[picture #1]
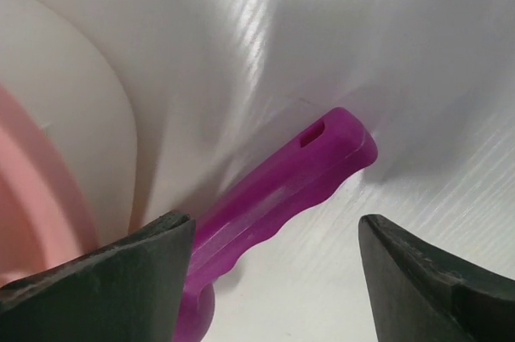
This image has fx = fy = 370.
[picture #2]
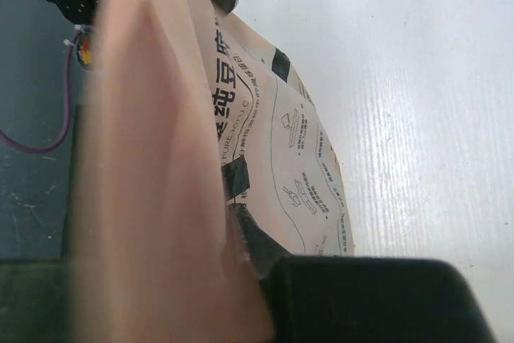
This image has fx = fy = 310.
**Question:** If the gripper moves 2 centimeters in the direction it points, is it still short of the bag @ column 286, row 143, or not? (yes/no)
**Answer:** Yes.

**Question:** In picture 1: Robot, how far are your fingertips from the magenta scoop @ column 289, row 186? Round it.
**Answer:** 2 centimeters away.

